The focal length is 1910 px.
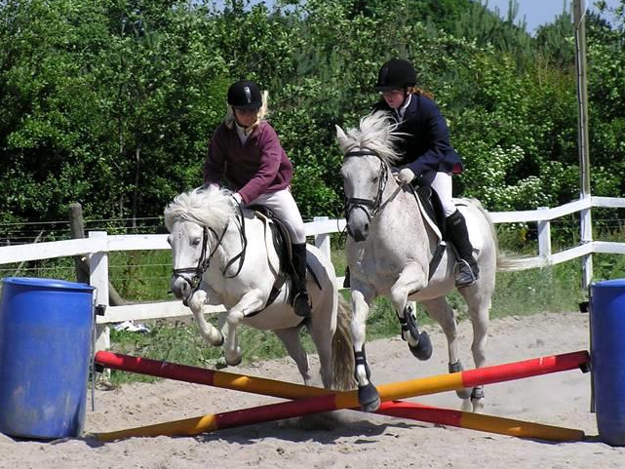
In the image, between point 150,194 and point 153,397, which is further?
point 150,194

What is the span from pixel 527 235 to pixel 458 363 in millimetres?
21184

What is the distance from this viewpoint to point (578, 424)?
13.8m

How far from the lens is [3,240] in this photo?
1176 inches

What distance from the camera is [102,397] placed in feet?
49.9

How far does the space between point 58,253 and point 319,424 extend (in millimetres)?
3181

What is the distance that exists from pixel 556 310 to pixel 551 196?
47.9 feet

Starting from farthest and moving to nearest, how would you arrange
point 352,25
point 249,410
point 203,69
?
point 352,25 → point 203,69 → point 249,410

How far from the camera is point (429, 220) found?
45.3 feet

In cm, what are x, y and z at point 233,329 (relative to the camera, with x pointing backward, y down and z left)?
(-1270, 63, 53)

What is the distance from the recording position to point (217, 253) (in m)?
12.8

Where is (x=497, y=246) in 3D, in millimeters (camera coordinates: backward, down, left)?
(-16303, 100, -1584)

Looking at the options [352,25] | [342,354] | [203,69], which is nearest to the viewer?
[342,354]

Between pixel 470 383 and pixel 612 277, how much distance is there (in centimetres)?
1567

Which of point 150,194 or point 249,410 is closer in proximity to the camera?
point 249,410

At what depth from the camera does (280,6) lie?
33.8 metres

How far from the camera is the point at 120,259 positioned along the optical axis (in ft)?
82.1

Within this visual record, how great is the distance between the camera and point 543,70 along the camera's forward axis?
47040mm

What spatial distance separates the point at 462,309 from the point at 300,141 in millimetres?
10665

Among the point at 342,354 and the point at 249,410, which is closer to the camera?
the point at 249,410

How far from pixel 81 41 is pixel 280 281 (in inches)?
1233

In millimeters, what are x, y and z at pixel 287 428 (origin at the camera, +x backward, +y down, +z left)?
(-13400, 1362, 178)

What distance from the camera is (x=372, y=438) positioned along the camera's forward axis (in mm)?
12254
